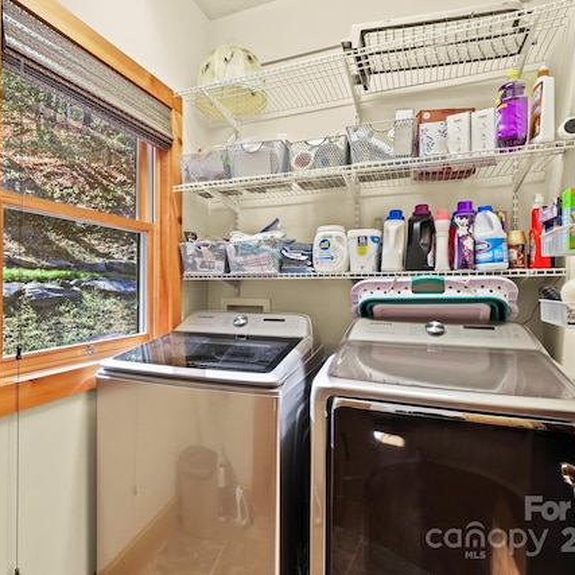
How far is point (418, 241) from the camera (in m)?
1.604
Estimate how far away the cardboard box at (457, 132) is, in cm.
145.9
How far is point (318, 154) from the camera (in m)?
1.693
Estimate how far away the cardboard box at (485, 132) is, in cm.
142.4
